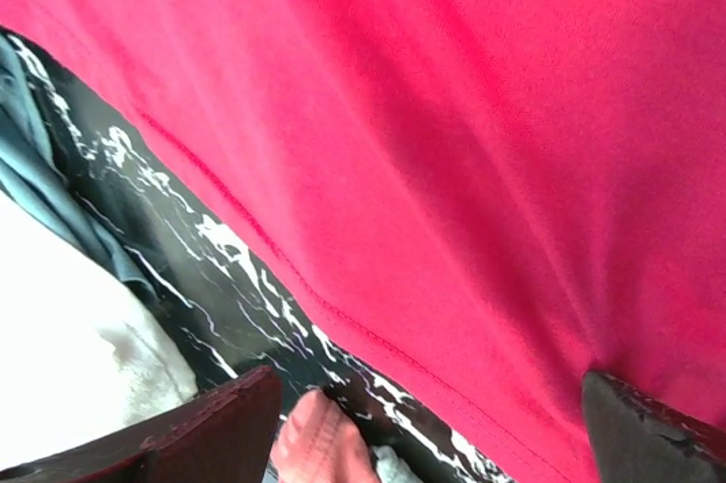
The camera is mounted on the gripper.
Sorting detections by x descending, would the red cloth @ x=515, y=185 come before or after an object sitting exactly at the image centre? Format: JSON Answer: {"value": "before"}
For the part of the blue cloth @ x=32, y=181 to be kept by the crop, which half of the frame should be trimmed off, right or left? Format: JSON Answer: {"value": "right"}
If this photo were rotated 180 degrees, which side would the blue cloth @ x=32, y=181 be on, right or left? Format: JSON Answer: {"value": "right"}
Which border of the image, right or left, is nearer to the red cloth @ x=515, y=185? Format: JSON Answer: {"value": "right"}
